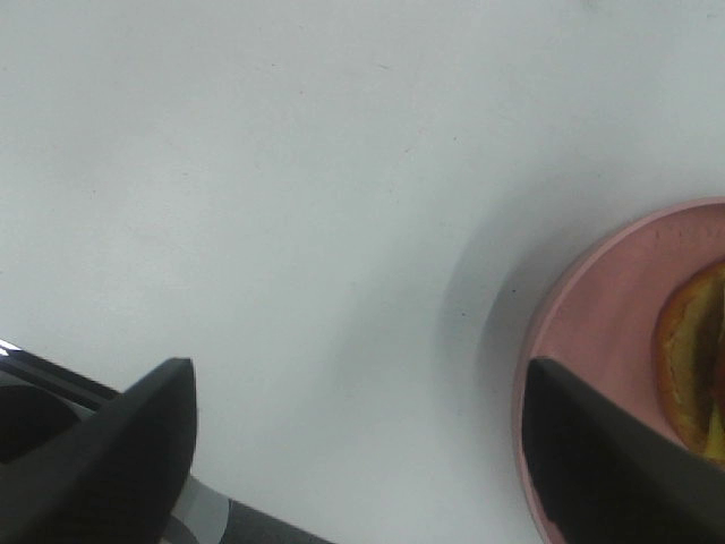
The axial distance from the jaws to the pink plate at 595,320 is 5.6 in.
The lateral move that lines the hand up with the pink plate at 595,320 is 4.6 in right.
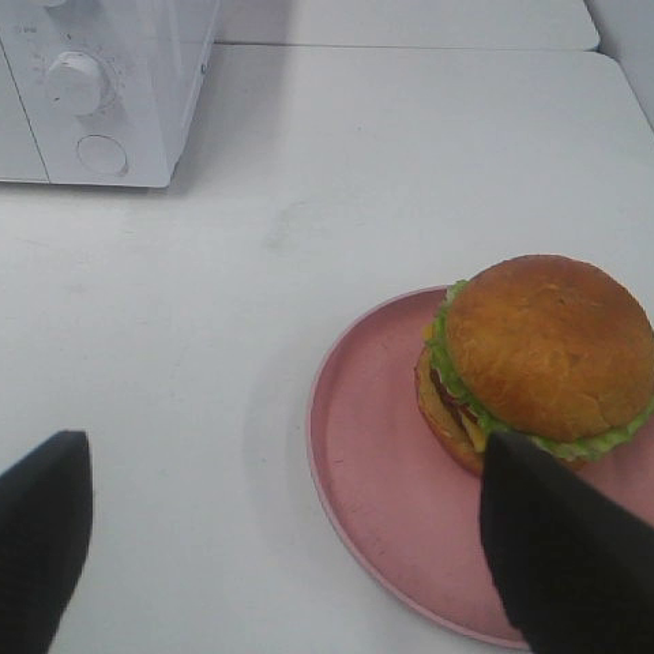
The axial distance from the jaws to the burger at 541,350 is 6.9 in.
The lateral move that lines the hand up with the microwave at 48,91 is 5.8 in left.
